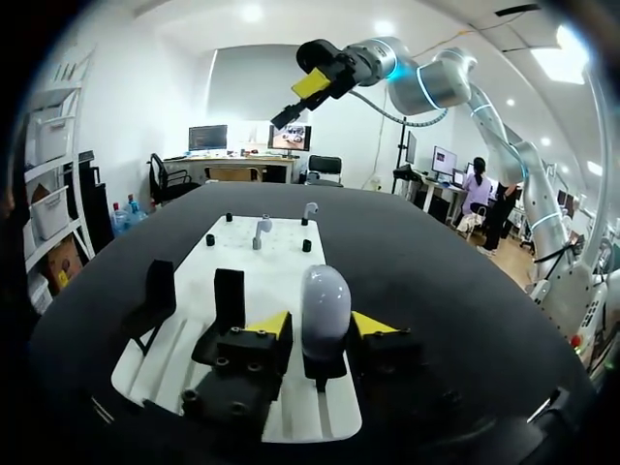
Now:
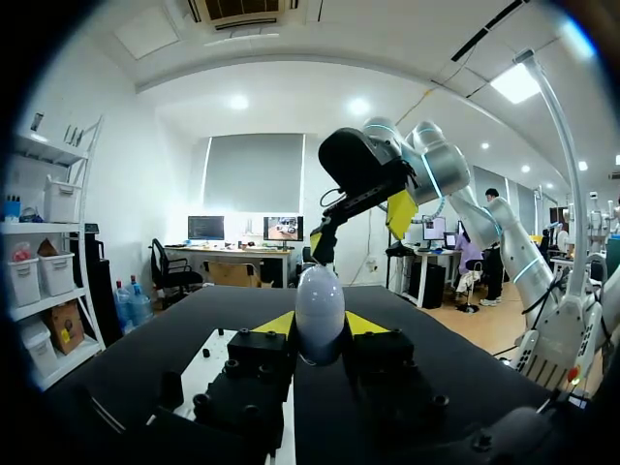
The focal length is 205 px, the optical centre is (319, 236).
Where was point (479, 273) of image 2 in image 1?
[481, 218]
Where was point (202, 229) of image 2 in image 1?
[204, 139]
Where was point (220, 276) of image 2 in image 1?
[221, 178]
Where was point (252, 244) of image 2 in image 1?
[255, 152]
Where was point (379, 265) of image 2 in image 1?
[383, 186]
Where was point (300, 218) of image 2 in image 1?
[308, 128]
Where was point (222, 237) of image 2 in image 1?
[224, 146]
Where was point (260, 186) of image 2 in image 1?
[267, 95]
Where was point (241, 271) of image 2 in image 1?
[244, 175]
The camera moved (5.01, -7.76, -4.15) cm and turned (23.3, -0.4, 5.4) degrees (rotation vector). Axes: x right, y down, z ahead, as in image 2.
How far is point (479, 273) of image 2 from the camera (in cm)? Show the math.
Match in image 1: (481, 218)
Lens distortion: too large to triangulate
Depth by eye: about 180.4 cm
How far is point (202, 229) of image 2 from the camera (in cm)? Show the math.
Match in image 1: (204, 139)
Lens distortion: too large to triangulate
Depth by eye: about 246.9 cm
